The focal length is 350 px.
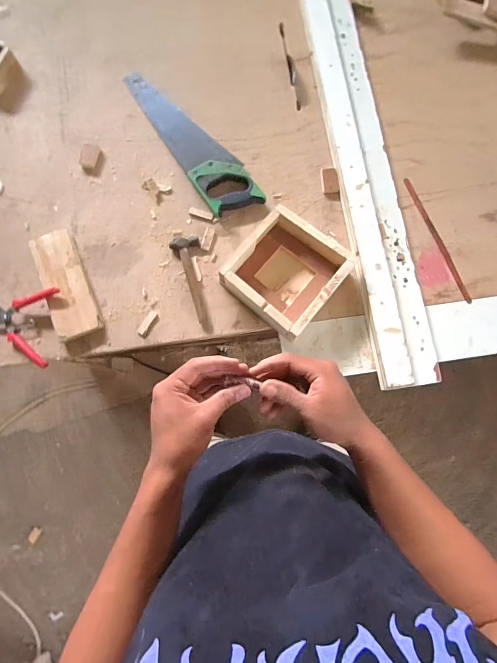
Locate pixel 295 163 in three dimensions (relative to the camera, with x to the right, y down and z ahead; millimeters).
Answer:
(106, -379, 789)

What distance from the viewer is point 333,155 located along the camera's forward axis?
0.768 m

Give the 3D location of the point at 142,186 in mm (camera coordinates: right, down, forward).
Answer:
(-230, -312, 754)

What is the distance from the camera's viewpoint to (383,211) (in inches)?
29.53

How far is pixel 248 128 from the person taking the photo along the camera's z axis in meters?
0.808

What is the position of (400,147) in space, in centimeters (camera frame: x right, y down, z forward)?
(34.5, -41.7, 79.2)

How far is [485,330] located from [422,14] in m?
0.776

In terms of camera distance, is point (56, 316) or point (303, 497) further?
point (56, 316)

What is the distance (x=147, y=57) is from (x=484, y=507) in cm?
180.6

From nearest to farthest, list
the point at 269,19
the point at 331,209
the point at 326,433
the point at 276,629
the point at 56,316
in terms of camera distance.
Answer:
the point at 276,629 < the point at 326,433 < the point at 56,316 < the point at 331,209 < the point at 269,19

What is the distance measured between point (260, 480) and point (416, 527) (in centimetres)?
17.1

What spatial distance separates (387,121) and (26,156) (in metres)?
0.812

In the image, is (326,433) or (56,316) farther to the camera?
(56,316)

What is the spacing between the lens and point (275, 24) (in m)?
0.860

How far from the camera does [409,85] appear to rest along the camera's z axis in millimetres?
825

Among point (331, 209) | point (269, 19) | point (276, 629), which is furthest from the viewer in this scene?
point (269, 19)

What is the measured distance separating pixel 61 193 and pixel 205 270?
350 mm

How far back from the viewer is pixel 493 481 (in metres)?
1.311

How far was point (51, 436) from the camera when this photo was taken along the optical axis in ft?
4.500

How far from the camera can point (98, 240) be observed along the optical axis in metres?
0.739

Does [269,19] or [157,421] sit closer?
[157,421]

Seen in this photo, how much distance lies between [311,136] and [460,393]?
1137mm

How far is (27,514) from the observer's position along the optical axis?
51.79 inches
